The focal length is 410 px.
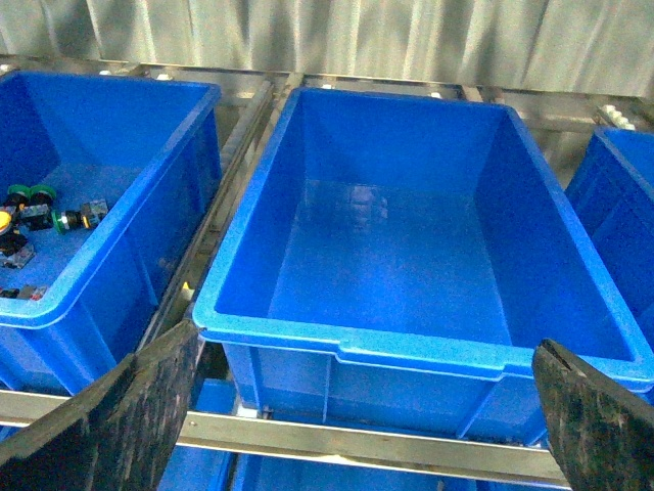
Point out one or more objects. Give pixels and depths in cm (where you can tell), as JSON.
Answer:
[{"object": "yellow button", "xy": [5, 218]}, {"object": "side crate", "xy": [123, 256], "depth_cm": 42.0}, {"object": "empty crate", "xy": [338, 143]}]

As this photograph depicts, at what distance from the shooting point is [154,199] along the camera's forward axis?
1.589 ft

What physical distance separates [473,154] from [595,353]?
0.453 m

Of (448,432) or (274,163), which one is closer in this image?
(448,432)

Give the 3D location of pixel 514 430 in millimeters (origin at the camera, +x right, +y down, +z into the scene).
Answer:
(186, 177, 398)

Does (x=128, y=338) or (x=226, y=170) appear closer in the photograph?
(x=128, y=338)

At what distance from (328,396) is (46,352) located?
0.262 m

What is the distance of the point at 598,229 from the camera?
58.7 cm

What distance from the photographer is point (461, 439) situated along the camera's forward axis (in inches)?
16.13

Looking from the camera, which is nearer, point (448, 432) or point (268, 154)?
point (448, 432)

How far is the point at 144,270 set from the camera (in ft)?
1.530

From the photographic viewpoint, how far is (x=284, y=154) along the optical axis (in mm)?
606

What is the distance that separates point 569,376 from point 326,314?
0.470 m

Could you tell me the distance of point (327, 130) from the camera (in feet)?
2.403

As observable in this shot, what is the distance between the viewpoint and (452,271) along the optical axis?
61.3 cm

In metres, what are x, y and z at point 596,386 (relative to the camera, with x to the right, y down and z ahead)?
(0.053, 0.027, 0.079)

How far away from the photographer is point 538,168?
1.727 ft

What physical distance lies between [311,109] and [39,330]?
21.01 inches
